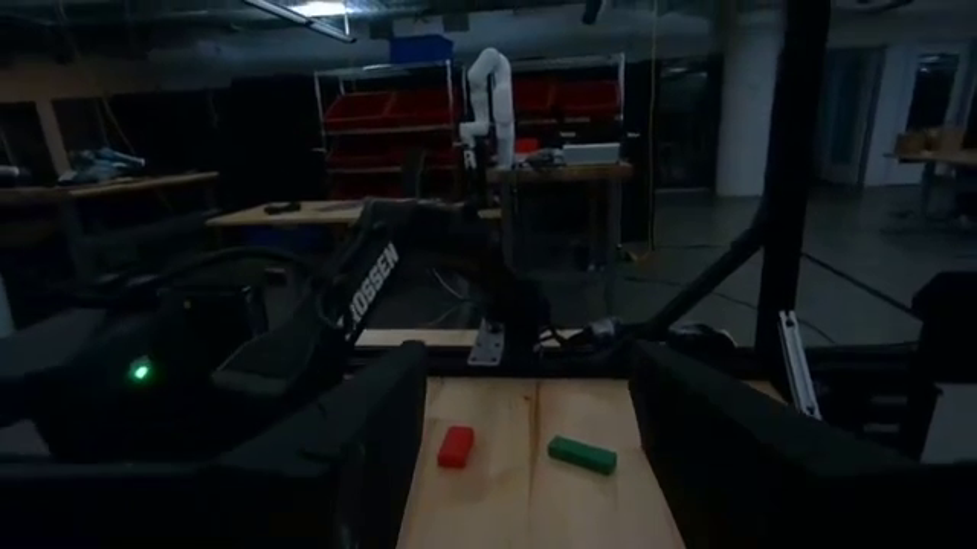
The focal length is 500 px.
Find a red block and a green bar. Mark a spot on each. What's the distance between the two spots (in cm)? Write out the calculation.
Red block: pixel (460, 439), depth ~ 59.4 cm
Green bar: pixel (568, 450), depth ~ 56.4 cm
Gap across the image ~ 12.6 cm
Depth gap = 59.4 - 56.4 = 3.0 cm
Straight-line distance = sqrt(gap across the image**2 + depth gap**2) = sqrt(12.6**2 + 3.0**2) = 13.0 cm
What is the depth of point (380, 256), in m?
0.40
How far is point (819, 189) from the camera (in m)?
5.48
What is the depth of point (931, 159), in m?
4.47
